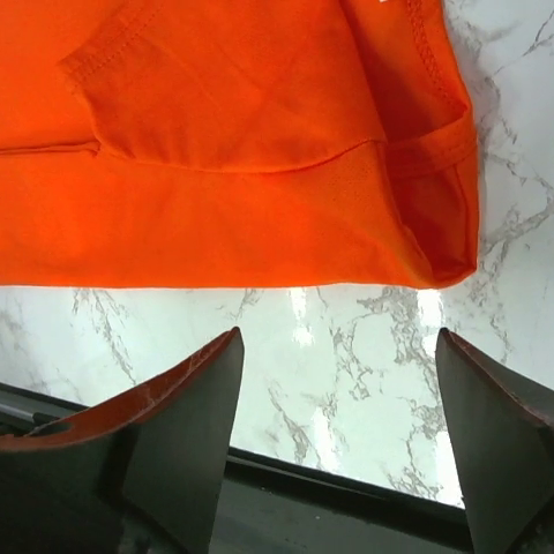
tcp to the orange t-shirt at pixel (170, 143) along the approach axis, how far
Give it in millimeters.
131
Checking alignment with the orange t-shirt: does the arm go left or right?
left
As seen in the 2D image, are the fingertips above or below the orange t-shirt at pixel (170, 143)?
below
